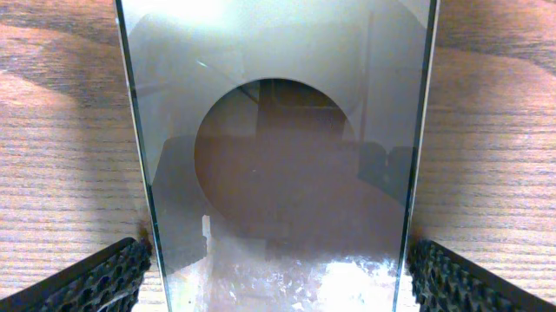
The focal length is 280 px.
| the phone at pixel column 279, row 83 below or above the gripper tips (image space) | above |
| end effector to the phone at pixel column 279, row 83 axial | 0.9 cm |
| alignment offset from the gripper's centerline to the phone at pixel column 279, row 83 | right: 0.1 cm / up: 5.6 cm |
